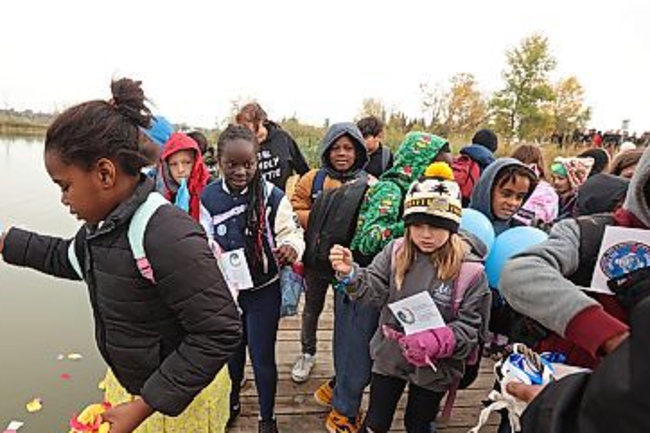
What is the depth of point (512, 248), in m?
2.053
